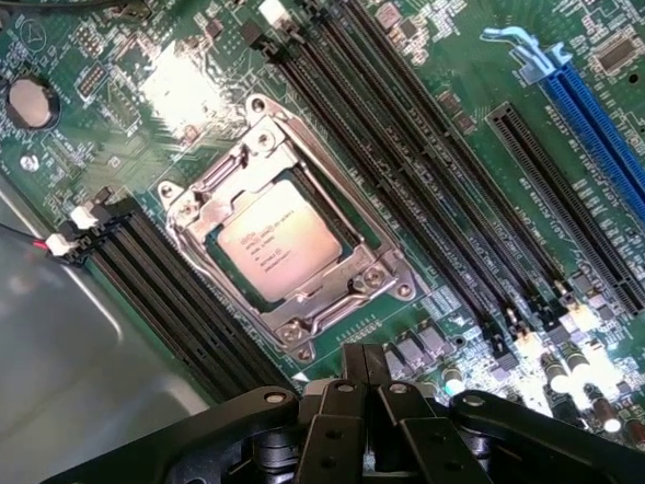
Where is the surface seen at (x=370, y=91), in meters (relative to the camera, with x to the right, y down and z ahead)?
(0.018, -0.055, 0.156)

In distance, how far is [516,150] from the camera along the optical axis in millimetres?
146

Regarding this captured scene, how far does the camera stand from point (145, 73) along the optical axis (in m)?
0.18

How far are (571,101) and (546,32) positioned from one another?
1.03 inches

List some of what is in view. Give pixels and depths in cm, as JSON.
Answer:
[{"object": "chip", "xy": [277, 242], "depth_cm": 17.9}]

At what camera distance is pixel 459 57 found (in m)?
0.15

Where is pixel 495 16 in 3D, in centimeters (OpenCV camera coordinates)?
(5.9, -7.7, 14.5)

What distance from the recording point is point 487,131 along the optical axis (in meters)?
0.16

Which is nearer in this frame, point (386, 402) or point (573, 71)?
point (386, 402)

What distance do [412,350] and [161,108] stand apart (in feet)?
0.48

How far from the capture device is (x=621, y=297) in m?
0.15

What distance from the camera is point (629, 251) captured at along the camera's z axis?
0.16 meters

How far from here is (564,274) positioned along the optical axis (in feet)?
0.54

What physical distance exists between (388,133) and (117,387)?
0.528 feet

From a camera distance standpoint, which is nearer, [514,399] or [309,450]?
[309,450]

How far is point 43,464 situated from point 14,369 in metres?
0.04

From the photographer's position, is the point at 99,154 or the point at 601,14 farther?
the point at 99,154

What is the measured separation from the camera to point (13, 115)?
0.19 meters
